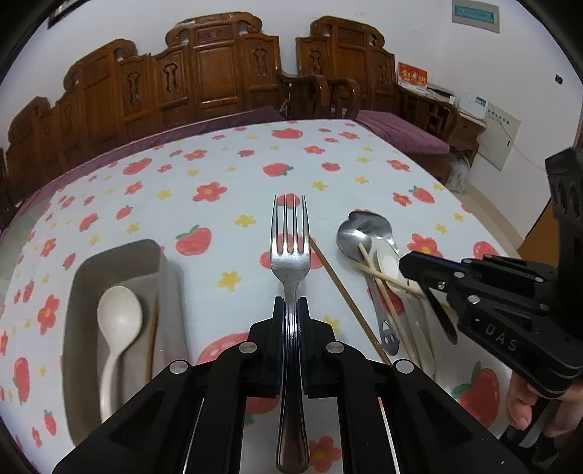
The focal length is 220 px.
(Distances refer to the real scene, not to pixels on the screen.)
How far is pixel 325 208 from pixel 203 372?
0.900 feet

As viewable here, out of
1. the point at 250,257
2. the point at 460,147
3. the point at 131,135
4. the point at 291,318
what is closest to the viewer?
the point at 291,318

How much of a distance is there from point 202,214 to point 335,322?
0.749 feet

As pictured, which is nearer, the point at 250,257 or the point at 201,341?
the point at 201,341

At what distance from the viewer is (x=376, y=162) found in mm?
424

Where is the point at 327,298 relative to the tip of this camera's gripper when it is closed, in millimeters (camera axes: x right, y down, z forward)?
(37, 15, 89)

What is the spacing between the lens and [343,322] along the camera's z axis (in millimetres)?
201

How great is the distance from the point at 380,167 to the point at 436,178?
2.892 ft

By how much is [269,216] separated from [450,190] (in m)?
1.635

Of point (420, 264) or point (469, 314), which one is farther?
point (420, 264)

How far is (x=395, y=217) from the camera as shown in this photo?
0.999 ft

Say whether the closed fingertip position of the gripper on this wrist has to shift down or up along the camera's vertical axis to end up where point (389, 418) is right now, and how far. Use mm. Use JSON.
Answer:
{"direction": "down", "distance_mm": 26}

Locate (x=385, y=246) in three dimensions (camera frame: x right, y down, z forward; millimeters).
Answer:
(112, -2, 251)

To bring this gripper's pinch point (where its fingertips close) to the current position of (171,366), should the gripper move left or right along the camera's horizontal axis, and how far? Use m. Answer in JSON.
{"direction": "left", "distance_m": 0.043}

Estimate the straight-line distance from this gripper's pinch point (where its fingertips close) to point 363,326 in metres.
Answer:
0.105

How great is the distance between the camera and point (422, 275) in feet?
0.428

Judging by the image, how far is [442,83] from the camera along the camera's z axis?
1.082 metres

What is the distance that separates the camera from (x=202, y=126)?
888 millimetres

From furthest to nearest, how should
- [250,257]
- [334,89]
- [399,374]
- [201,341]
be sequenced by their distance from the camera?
[334,89], [250,257], [201,341], [399,374]

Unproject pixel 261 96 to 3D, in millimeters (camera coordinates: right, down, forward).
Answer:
(-159, -818, 1000)

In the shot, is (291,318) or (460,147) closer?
(291,318)

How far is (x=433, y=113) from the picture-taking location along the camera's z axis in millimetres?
919

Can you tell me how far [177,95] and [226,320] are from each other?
1.212 metres

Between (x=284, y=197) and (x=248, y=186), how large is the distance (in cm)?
6.6

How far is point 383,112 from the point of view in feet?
3.967

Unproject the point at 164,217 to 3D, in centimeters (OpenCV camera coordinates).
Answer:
(-18.9, -4.5, 29.5)

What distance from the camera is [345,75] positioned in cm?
103.6
